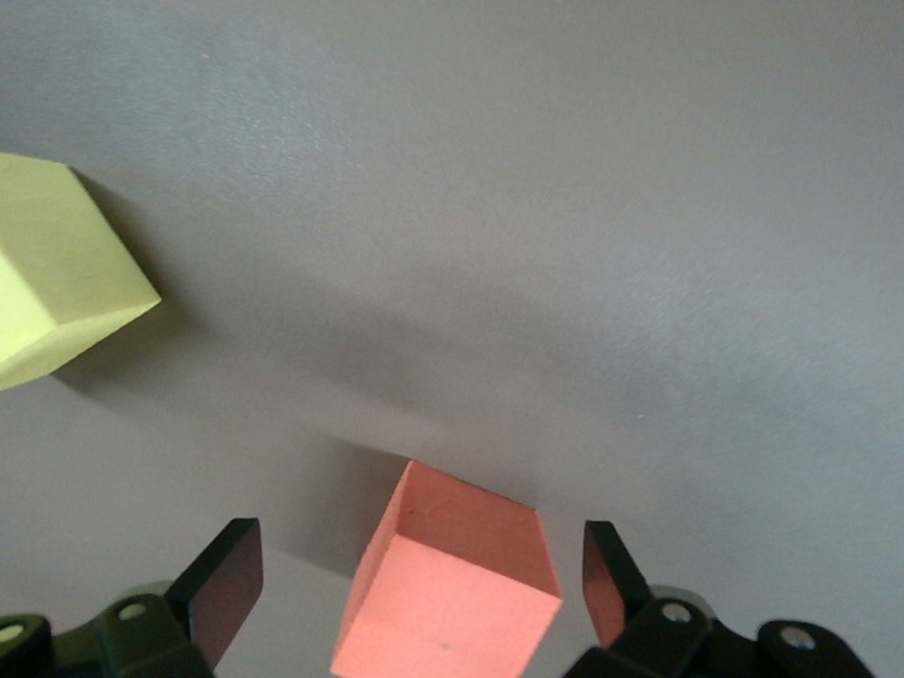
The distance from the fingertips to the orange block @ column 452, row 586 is three centimetres.
